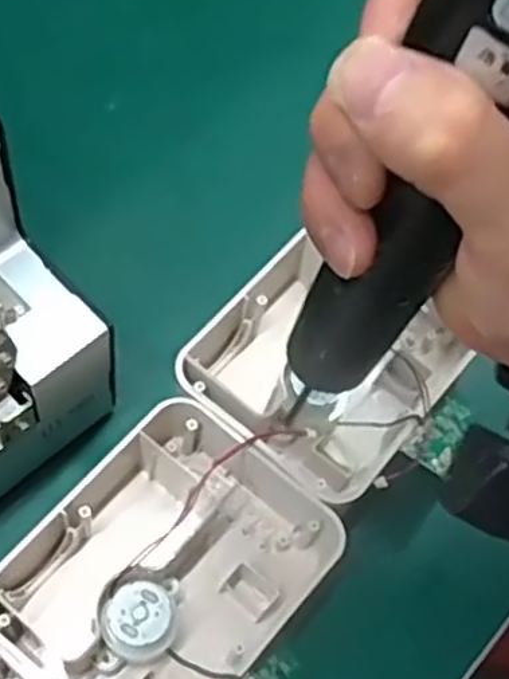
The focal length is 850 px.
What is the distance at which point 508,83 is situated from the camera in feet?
0.620

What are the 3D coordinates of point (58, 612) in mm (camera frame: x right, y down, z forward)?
(-82, 115, 340)

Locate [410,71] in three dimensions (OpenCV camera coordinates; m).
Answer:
(0.033, -0.056, 0.193)

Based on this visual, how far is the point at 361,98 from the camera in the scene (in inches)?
7.67

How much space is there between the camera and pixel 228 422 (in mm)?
355

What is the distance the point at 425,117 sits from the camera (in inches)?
7.38

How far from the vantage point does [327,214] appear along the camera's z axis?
0.239 metres

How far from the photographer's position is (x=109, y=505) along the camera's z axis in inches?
14.45

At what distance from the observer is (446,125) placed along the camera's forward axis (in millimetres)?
185

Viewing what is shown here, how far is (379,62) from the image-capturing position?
0.640ft

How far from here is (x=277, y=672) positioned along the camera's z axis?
33.2cm
